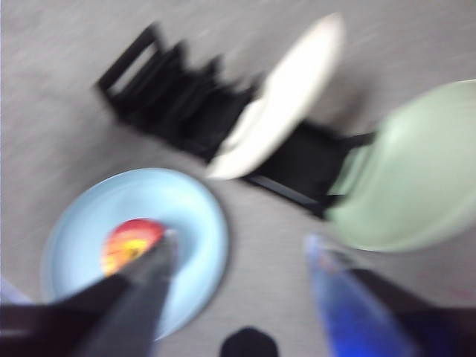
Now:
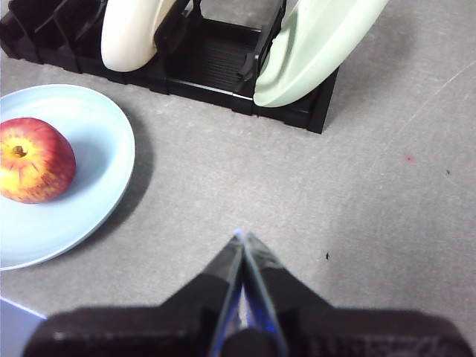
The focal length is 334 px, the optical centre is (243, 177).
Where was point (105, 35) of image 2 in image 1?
[226, 174]
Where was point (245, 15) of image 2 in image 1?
[333, 110]
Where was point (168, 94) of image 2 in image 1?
[253, 187]
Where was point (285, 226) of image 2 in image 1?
hidden
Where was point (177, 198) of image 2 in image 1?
[251, 295]
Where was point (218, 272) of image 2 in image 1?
on the gripper
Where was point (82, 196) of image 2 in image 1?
[174, 278]
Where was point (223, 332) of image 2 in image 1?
on the gripper
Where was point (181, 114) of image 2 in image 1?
[262, 210]
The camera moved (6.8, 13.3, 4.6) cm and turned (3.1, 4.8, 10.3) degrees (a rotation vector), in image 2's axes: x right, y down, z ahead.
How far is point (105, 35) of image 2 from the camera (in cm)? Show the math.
Match in image 1: (226, 174)
Lens distortion: small
Corrected for the turn = (226, 174) rotated by (-3.1, -4.8, -10.3) degrees = (199, 198)
Shift in y = 198 - 35 = 163 px
Pixels from centre = 198 - 177 = 21 px
Depth = (focal length * move down - pixels from centre * move ahead) / shift = (334 * 13.3 - 21 * 4.6) / 163 = (4442.2 - 96.6) / 163 = 4345.6 / 163 = 26.7 cm
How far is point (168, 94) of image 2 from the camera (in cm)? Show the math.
Match in image 1: (253, 187)
Lens distortion: small
Corrected for the turn = (253, 187) rotated by (-3.1, -4.8, -10.3) degrees = (228, 206)
Shift in y = 206 - 94 = 112 px
Pixels from centre = 206 - 177 = 29 px
Depth = (focal length * move down - pixels from centre * move ahead) / shift = (334 * 13.3 - 29 * 4.6) / 112 = (4442.2 - 133.4) / 112 = 4308.8 / 112 = 38.5 cm
